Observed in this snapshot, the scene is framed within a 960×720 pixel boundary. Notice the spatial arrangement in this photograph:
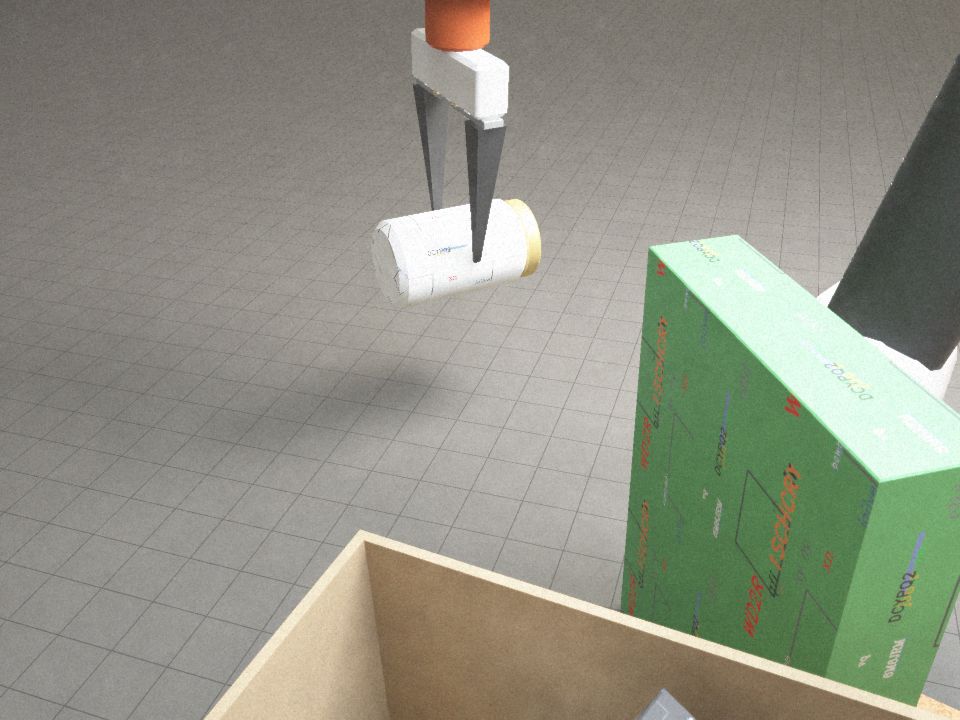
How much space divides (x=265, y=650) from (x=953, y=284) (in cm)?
43.0

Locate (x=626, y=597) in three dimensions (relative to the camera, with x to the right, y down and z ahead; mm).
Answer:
(106, 172, 618)

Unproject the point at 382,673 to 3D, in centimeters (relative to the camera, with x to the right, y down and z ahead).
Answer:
(-5.1, 16.3, 44.3)

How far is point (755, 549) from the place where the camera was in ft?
1.34

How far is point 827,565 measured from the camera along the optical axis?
13.70 inches

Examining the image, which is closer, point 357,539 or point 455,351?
point 357,539

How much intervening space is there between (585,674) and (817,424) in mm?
146

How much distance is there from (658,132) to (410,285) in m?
1.04

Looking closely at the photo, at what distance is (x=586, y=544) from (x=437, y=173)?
34.3cm

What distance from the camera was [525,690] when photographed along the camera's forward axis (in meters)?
0.40

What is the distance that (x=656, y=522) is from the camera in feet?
1.75

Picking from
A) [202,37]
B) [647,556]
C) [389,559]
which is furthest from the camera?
[202,37]

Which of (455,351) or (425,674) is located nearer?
(425,674)

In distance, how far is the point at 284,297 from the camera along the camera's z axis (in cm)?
107.9

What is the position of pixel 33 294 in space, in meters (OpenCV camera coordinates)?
(-0.581, -0.085, 1.110)

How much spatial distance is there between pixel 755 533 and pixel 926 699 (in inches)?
8.67

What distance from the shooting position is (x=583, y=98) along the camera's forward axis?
180.9 centimetres

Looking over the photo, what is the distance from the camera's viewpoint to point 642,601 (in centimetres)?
58.4

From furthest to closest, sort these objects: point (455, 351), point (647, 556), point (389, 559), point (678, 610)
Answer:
point (455, 351), point (647, 556), point (678, 610), point (389, 559)

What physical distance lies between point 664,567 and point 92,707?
1.295 feet

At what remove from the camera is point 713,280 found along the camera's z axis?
17.41 inches

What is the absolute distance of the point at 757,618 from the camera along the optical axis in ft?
1.37

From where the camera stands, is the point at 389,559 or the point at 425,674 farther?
the point at 425,674
